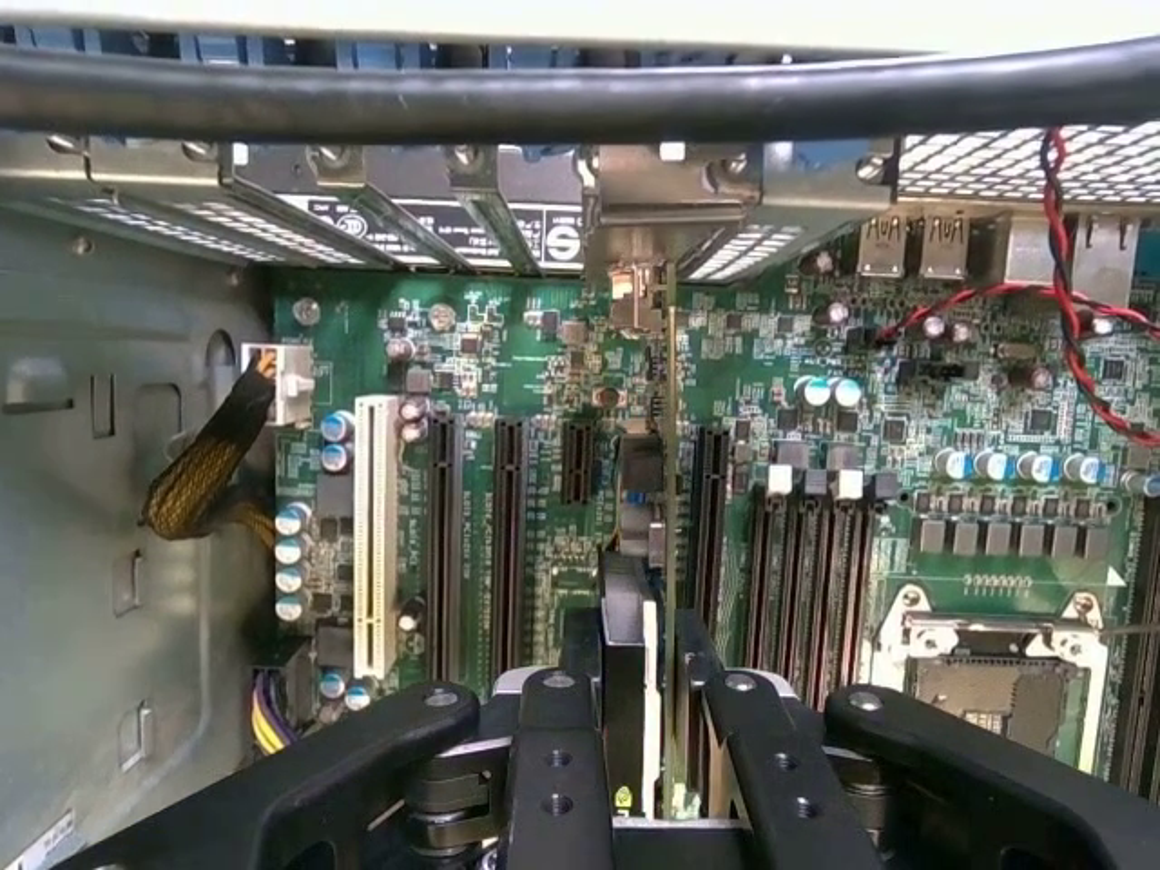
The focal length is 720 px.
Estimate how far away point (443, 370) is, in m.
0.220
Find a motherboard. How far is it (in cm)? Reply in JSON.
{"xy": [908, 515], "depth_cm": 22.4}
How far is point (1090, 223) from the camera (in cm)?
18.4
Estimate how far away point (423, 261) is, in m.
0.204
